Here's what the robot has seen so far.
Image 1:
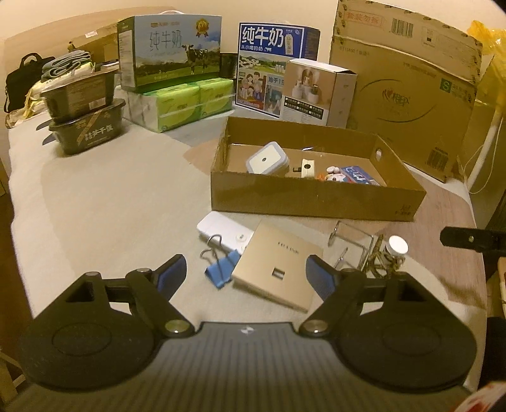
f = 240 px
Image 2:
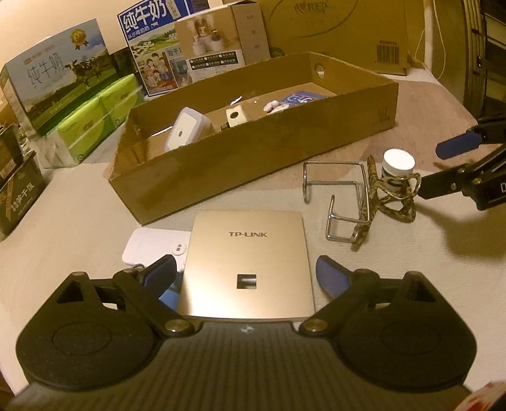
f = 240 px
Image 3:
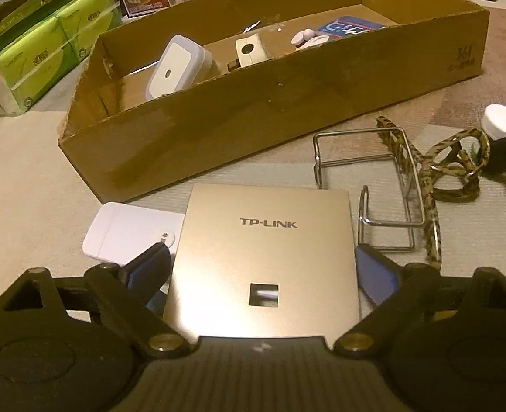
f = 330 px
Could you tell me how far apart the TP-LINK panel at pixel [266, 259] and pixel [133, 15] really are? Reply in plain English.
Around 60.6 centimetres, point to point.
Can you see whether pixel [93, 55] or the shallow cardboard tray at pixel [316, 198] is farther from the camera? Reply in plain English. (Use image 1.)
Pixel [93, 55].
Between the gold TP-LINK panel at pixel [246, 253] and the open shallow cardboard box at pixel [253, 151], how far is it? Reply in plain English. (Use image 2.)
approx 9.7 centimetres
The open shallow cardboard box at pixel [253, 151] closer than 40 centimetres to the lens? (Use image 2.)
Yep
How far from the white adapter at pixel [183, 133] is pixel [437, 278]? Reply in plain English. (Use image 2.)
roughly 28.7 centimetres
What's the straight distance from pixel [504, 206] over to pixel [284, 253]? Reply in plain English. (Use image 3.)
I'd say 13.6 centimetres.
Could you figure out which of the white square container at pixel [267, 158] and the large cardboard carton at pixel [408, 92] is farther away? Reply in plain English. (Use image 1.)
The large cardboard carton sits farther back.
